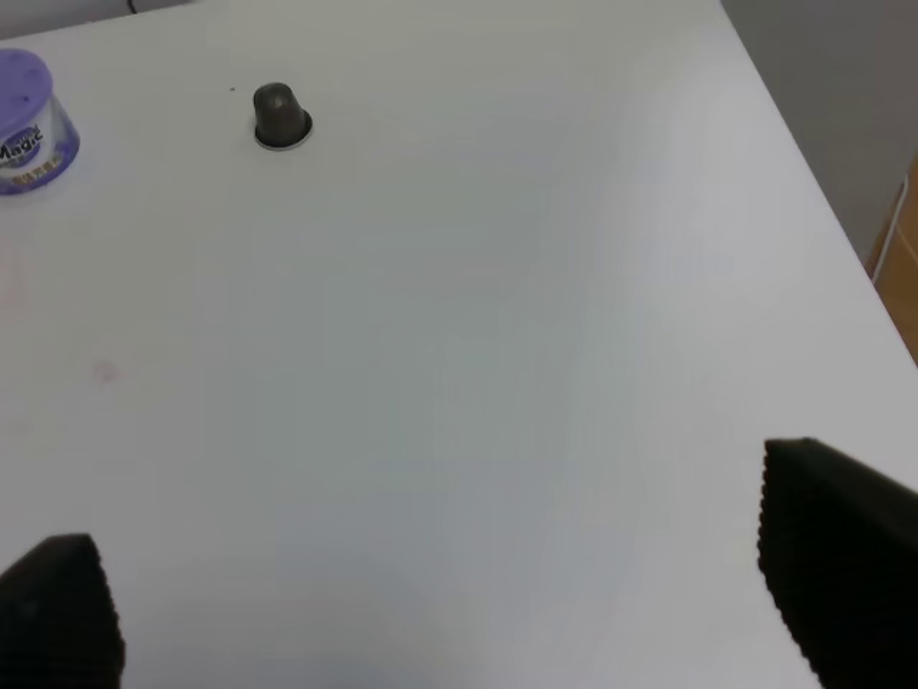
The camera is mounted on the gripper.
The span of the small dark capsule at pixel (283,115) from edge to edge is 36 millimetres.
